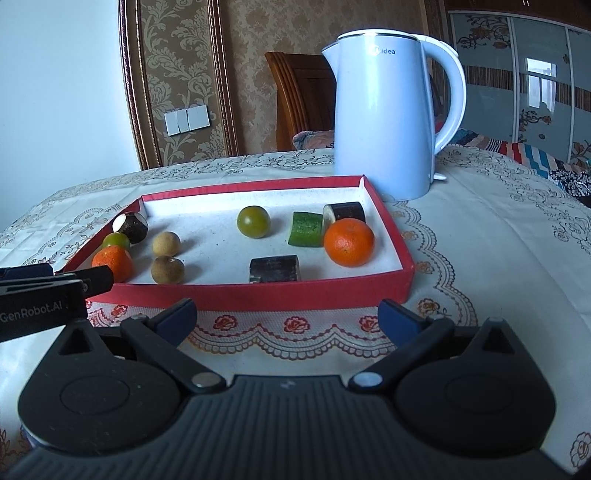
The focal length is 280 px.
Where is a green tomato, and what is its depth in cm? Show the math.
Pixel: (253, 220)
Edge pixels: (236, 222), (270, 222)
Span in pixels = 270 - 236 = 34 px
Physical span: about 3.4 cm
Distance = focal length * physical span / span in pixels = 280 * 3.4 / 34 = 28.0 cm
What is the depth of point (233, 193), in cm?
34.8
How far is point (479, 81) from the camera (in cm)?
231.5
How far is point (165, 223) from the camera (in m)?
0.345
